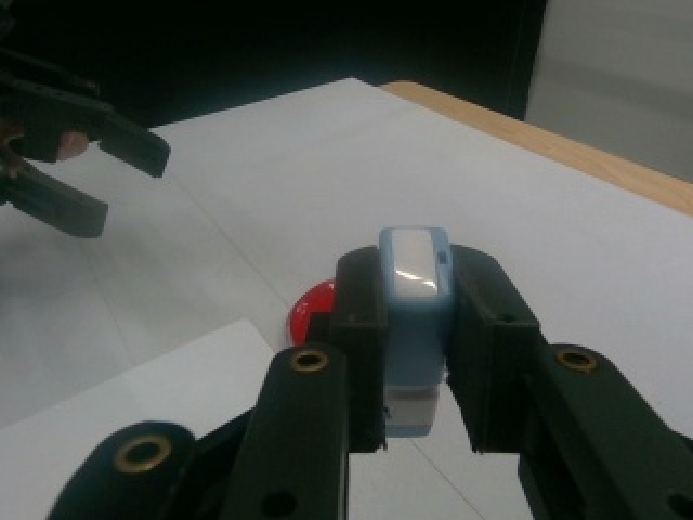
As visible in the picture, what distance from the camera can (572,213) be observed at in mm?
366

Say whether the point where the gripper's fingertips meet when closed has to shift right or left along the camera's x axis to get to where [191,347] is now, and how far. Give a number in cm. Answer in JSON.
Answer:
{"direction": "left", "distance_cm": 10.4}

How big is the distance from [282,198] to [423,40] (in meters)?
0.851

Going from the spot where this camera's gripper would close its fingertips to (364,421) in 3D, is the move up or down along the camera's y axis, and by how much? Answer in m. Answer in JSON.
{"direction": "down", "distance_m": 0.020}

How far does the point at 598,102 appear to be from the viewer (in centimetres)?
158.7

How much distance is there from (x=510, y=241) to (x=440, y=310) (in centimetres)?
27.5

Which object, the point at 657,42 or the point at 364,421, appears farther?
the point at 657,42

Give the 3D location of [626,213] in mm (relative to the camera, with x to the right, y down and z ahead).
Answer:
(224, -37, 363)

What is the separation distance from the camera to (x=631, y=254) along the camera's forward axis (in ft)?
1.057

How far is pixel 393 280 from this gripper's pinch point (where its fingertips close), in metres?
0.022

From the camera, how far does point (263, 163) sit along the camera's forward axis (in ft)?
1.513

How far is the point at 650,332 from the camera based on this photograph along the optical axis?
0.265 metres

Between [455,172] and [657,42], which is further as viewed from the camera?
[657,42]

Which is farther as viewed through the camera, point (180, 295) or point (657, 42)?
point (657, 42)

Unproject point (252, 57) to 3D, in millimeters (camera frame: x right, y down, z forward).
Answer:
(-149, -323, 755)

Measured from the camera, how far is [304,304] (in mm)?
278

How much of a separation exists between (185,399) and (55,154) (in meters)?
0.172

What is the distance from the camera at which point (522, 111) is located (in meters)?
1.779

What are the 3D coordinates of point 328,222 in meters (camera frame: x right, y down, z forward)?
(-0.014, -0.030, 0.374)

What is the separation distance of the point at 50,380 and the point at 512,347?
10.72 inches

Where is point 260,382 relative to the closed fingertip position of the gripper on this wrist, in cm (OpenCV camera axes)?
(-6.0, 5.9, 14.2)

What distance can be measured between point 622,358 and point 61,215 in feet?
0.979

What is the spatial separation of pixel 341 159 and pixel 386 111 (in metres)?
0.131

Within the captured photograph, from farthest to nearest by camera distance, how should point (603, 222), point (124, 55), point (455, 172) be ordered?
point (124, 55), point (455, 172), point (603, 222)

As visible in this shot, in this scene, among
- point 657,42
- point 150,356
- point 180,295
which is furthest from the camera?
point 657,42

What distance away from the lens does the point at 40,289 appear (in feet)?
1.070

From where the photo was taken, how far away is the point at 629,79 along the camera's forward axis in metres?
1.482
